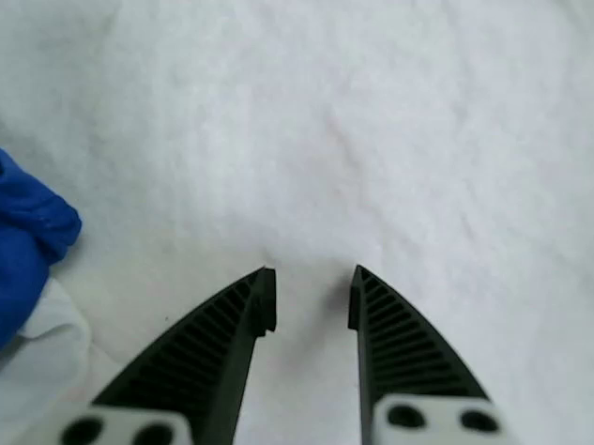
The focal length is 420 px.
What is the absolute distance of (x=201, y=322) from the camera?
0.103 meters

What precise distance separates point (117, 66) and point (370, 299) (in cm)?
10.6

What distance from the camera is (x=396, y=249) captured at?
125 mm

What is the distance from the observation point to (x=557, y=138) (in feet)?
0.382

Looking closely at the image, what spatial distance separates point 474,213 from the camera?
12.1cm

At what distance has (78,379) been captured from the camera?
126mm

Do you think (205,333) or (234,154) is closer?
(205,333)

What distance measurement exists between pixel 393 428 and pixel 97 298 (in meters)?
0.108

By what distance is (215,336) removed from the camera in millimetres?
100

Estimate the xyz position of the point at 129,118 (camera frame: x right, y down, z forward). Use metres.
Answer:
(-0.053, -0.033, 0.135)

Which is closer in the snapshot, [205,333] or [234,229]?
[205,333]

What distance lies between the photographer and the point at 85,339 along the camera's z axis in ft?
0.414

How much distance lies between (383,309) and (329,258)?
0.026 metres

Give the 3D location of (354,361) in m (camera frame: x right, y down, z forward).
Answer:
(0.017, 0.042, 0.129)

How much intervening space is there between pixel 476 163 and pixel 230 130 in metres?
0.073

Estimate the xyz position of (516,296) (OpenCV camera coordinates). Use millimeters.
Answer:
(62, 21, 120)

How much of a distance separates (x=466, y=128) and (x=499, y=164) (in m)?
0.014

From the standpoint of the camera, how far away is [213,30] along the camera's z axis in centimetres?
12.9

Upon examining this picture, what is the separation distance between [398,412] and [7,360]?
0.110 m

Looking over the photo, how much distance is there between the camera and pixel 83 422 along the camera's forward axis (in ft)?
0.238
